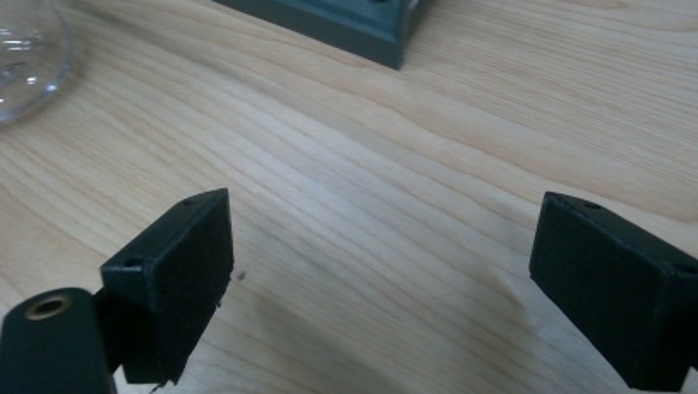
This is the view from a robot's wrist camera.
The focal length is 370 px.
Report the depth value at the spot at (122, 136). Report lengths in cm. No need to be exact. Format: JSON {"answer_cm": 15}
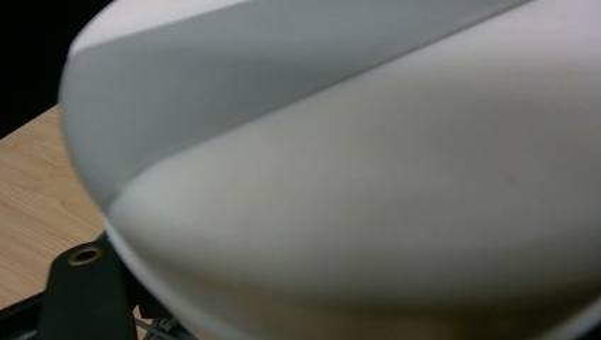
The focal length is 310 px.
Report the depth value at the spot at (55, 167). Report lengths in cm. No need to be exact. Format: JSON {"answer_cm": 35}
